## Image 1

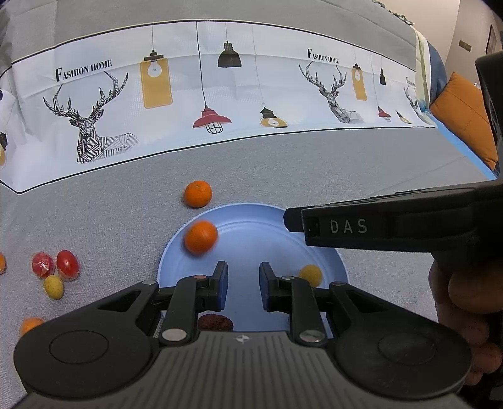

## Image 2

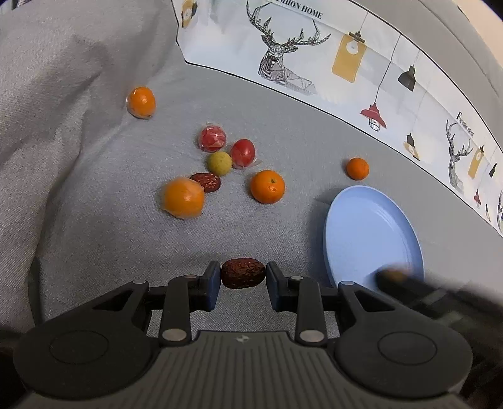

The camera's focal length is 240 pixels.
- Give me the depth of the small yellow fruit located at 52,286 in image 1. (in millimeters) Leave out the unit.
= 181
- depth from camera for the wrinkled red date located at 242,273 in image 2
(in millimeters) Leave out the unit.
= 134
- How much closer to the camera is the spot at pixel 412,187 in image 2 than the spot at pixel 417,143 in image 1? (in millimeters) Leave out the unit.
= 199
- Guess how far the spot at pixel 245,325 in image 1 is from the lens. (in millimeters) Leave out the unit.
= 211
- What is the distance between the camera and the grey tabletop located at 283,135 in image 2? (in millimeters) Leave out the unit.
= 331
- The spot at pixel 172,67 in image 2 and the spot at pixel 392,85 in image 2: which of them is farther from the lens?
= spot at pixel 392,85 in image 2
